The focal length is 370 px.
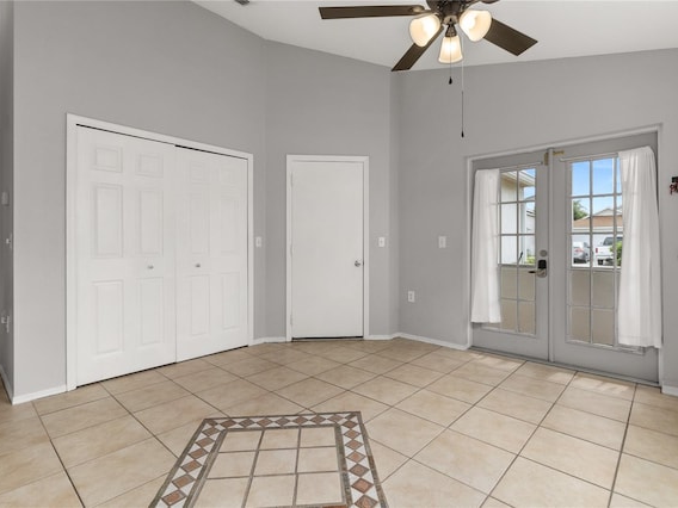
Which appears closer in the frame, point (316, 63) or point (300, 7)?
point (300, 7)

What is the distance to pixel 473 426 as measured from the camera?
222 cm

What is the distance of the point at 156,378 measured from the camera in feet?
10.2

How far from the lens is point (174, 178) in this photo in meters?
3.42

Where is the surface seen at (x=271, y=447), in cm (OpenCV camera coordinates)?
(-37, 107, 203)

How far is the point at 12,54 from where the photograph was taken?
2.64 metres

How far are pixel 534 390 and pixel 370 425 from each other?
54.8 inches

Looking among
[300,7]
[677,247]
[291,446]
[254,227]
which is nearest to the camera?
[291,446]

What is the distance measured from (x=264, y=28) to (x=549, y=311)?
3960 millimetres

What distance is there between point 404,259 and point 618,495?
116 inches

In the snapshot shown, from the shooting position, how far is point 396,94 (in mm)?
4243

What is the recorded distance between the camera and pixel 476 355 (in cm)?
360

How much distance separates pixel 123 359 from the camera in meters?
3.15

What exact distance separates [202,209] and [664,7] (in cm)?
388

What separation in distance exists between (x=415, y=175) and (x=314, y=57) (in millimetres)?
1726

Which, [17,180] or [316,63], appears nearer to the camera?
[17,180]

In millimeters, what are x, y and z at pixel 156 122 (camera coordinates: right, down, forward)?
(-1594, -1161, 3294)

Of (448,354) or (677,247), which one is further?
(448,354)

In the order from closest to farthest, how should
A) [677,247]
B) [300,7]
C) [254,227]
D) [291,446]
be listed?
[291,446] < [677,247] < [300,7] < [254,227]

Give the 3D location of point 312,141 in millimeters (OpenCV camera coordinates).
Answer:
(-291, -1257, 4091)

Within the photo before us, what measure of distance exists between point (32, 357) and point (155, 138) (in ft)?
6.32

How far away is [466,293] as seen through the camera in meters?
3.83

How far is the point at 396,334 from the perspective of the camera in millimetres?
4333
